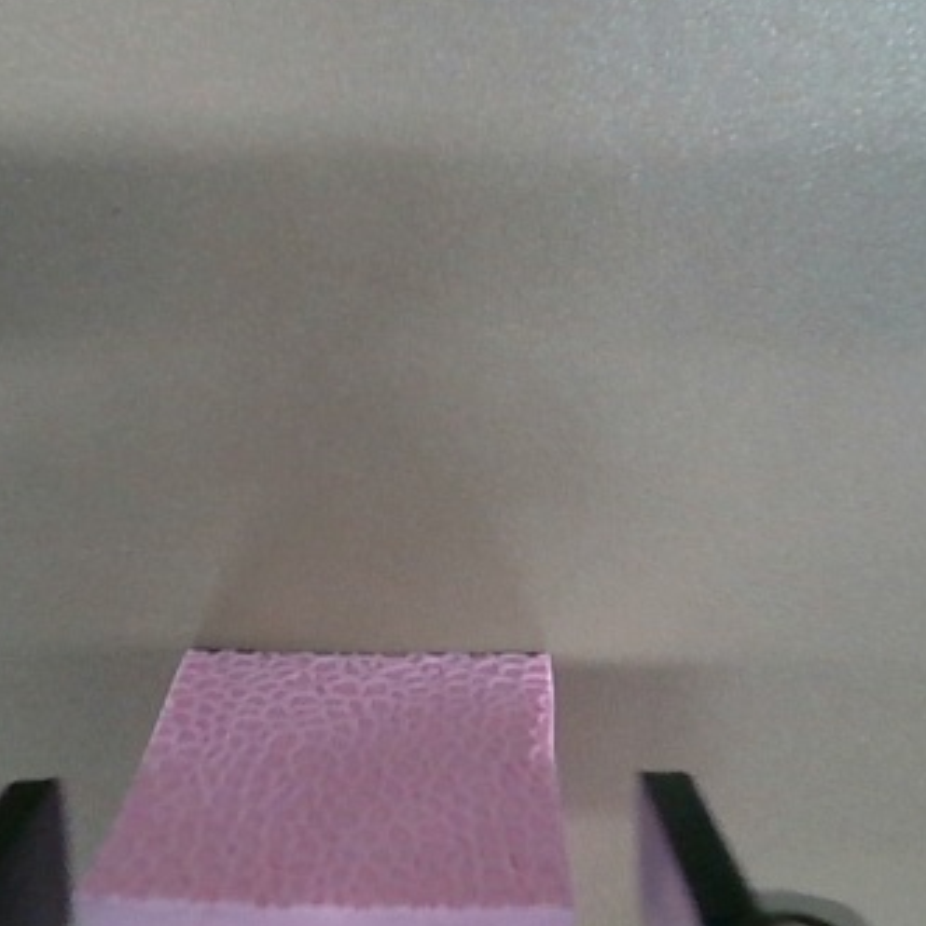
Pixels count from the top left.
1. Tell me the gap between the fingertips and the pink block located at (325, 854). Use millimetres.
Approx. 34 millimetres.
